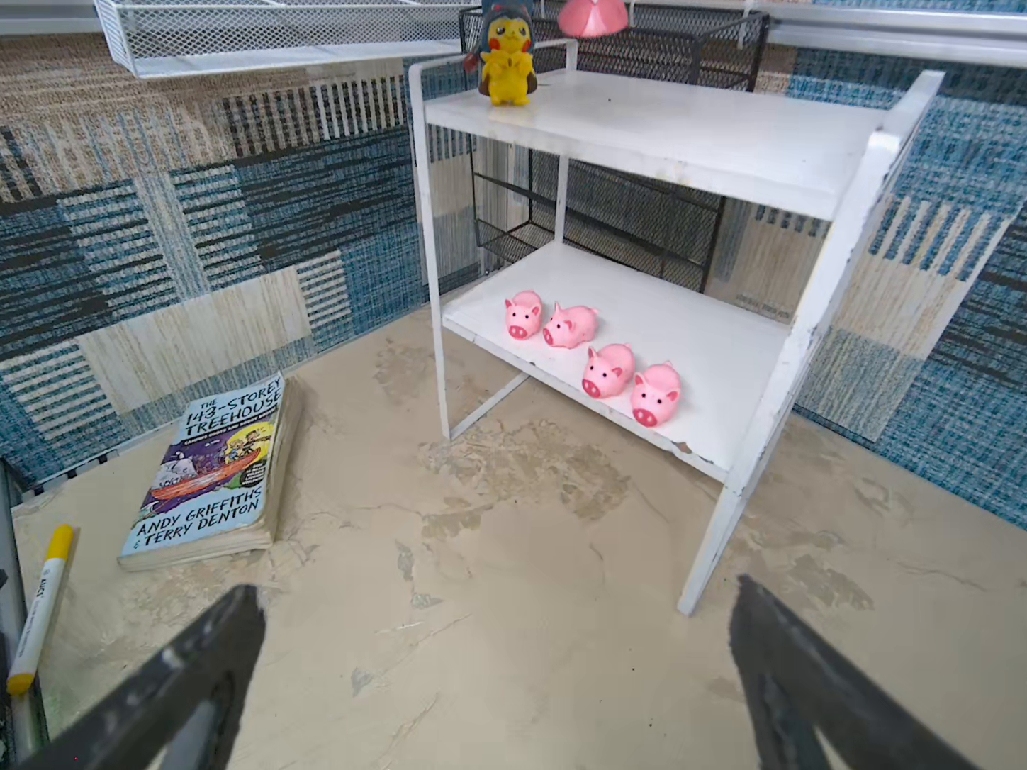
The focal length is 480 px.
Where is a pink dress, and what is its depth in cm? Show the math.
Location: (592, 15)
Edges: (567, 2), (623, 2)
Size in the image = 623 − 567 = 56 px
Physical size ≈ 2.5 cm
Depth = focal length × physical size / size in the image = 480 × 2.5 / 56 = 21.4 cm
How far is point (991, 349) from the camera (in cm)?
46.2
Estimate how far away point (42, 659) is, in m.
0.377
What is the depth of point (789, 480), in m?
0.510
